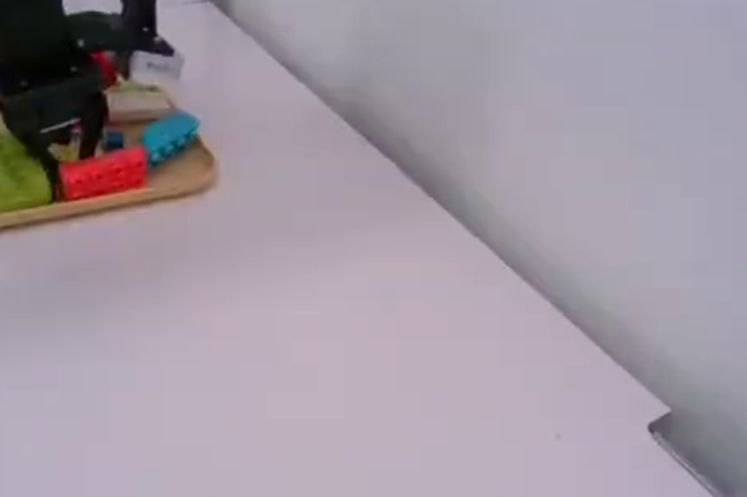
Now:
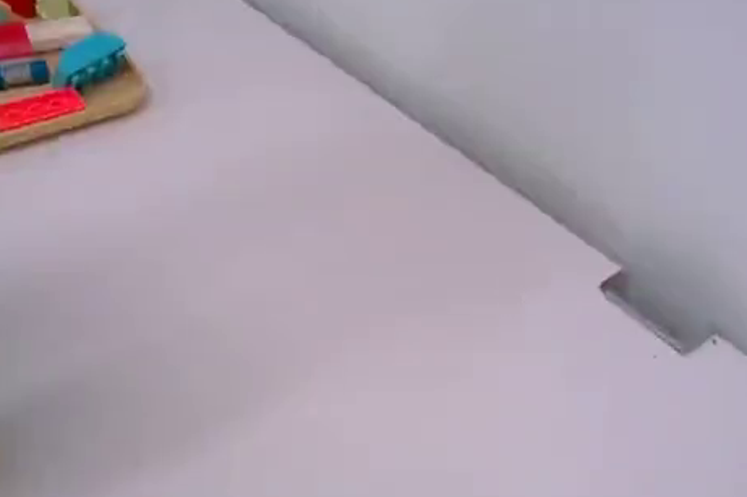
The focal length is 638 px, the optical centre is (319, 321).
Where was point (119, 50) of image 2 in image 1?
[192, 130]
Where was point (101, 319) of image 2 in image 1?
[152, 406]
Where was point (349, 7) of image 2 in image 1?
[416, 115]
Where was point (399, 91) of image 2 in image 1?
[456, 200]
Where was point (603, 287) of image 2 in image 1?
[651, 428]
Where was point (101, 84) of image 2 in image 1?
[171, 162]
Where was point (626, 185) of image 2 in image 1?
[680, 329]
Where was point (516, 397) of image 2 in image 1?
out of view
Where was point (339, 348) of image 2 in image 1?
[387, 466]
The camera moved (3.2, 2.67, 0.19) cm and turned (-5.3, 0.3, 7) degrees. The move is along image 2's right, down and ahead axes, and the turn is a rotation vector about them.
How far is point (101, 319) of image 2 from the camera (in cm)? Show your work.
Match in image 1: (152, 406)
Lens distortion: small
With the camera's turn undone = (152, 406) rotated by (5.3, -0.3, -7) degrees = (158, 366)
Shift in x = 158 − 101 = 57 px
Pixels from centre = 158 − 319 = -161 px
Depth = (focal length × move right − pixels from centre × move ahead) / shift = (638 × 3.2 − (-161) × 0.19) / 57 = (2041.6 − (-30.59)) / 57 = 2072.19 / 57 = 36.4 cm
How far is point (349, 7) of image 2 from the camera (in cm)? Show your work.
Match in image 1: (416, 115)
Lens distortion: small
With the camera's turn undone = (416, 115) rotated by (5.3, -0.3, -7) degrees = (386, 37)
Shift in x = 386 − 349 = 37 px
Pixels from centre = 386 − 319 = 67 px
Depth = (focal length × move right − pixels from centre × move ahead) / shift = (638 × 3.2 − 67 × 0.19) / 37 = (2041.6 − 12.73) / 37 = 2028.87 / 37 = 54.8 cm
